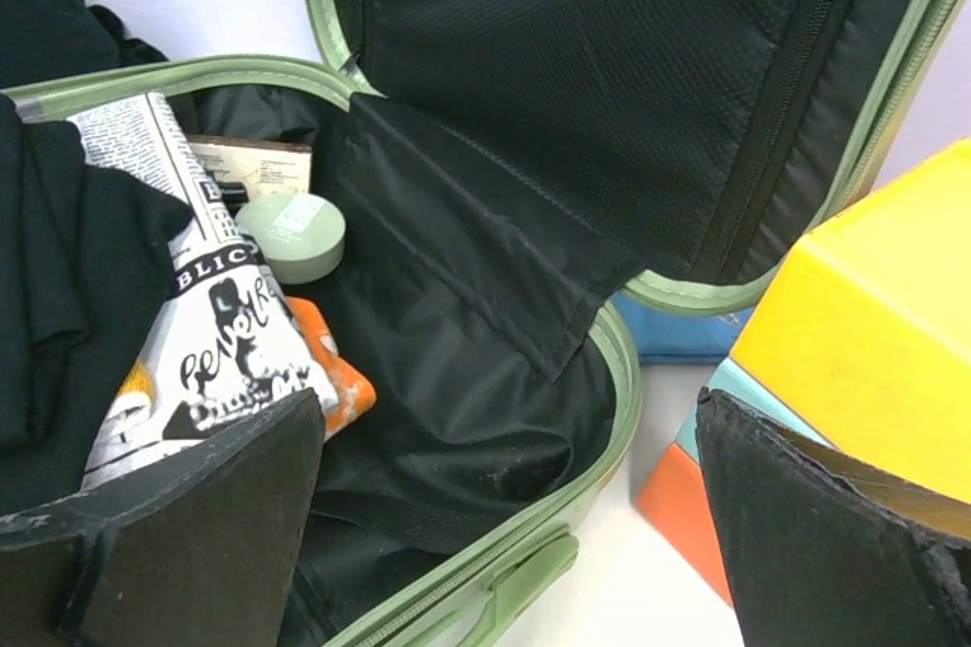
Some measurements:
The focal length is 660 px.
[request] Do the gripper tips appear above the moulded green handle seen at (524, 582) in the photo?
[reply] Yes.
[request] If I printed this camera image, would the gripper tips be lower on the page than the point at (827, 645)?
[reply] No.
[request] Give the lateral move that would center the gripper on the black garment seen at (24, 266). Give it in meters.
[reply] Left 0.233 meters.
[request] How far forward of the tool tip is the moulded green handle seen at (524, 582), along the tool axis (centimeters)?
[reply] About 1.1 centimeters.
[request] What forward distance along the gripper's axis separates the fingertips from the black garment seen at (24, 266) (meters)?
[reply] About 0.138 meters.
